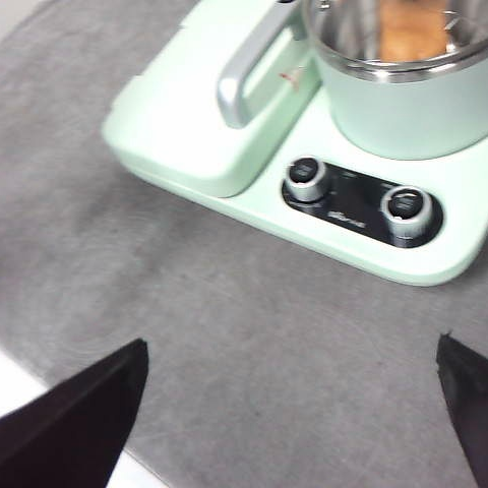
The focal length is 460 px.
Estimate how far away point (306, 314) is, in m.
0.385
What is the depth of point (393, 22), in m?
0.325
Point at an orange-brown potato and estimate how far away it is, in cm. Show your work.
Pixel: (412, 31)
Edges: (380, 31), (445, 31)
Size in pixels = 445 - 380 = 65 px
Physical size: about 4.5 cm
Depth = focal length * physical size / size in pixels = 460 * 4.5 / 65 = 31.8 cm
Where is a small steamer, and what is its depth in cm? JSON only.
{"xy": [425, 107], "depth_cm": 31.7}
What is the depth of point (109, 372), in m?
0.101
